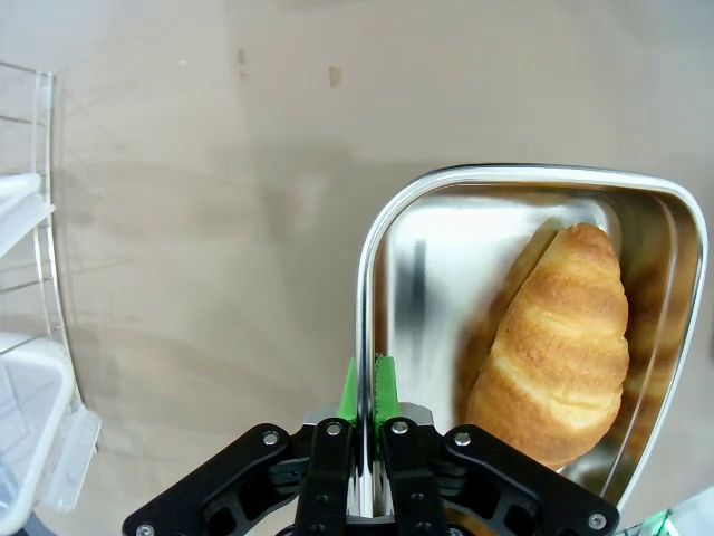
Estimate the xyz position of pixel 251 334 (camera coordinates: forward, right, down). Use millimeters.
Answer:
(242, -65, 39)

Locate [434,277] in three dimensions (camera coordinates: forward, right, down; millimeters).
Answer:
(166, 32, 3)

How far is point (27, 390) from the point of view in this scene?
9.68 inches

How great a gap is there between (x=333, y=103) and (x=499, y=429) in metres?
0.187

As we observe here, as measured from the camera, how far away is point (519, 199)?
0.155m

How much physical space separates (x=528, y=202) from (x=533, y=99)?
104 mm

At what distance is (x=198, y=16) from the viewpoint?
20.5cm

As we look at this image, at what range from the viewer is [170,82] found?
0.213m

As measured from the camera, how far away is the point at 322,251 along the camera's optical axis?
23.3 cm

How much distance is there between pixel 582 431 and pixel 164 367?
0.808 feet

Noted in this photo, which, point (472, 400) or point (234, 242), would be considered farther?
point (234, 242)

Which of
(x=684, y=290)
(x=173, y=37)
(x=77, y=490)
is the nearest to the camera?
(x=684, y=290)

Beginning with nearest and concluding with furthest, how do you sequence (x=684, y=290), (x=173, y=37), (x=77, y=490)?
1. (x=684, y=290)
2. (x=77, y=490)
3. (x=173, y=37)

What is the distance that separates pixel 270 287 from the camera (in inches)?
9.31

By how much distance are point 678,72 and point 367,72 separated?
0.242 metres

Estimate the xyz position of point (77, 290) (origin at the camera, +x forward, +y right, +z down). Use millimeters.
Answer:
(237, -197, 14)

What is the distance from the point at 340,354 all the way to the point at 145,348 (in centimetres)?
13.3

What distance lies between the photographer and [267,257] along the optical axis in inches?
9.18

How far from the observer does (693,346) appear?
0.249 meters

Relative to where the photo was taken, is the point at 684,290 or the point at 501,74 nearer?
the point at 684,290

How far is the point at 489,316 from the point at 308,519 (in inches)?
4.89

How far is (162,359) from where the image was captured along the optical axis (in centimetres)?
24.6
